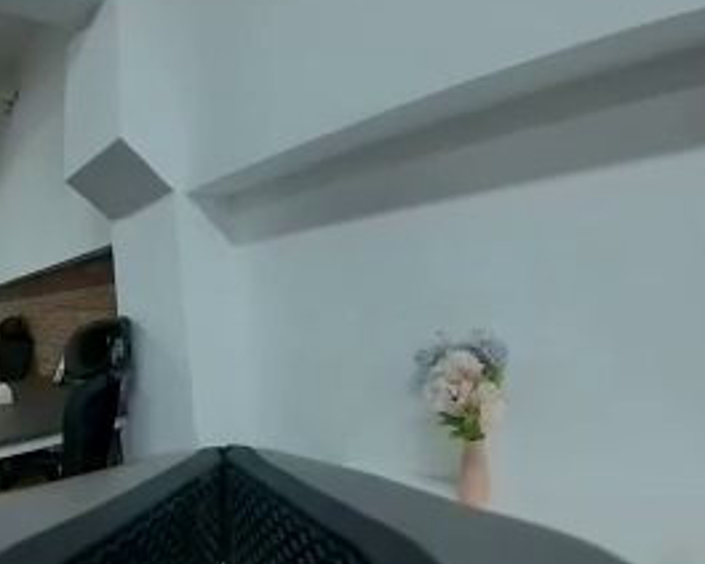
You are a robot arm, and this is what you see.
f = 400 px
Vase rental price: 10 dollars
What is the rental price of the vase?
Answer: The rental price is 10 dollars.
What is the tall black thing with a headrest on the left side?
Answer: It is a black office chair.
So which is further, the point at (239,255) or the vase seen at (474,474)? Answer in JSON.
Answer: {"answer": "point at (239,255)"}
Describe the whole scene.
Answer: The view is tilted up toward pale walls with a recessed ledge, and a pink vase of pale flowers stands near the wall on the right. On the left, black office chairs sit by a dark table in front of a brick wall. A dark object with a mesh-like texture fills the bottom of the view.
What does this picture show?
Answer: It shows part of a white-walled room with a vase of flowers on the right and dark chairs by a table on the left.
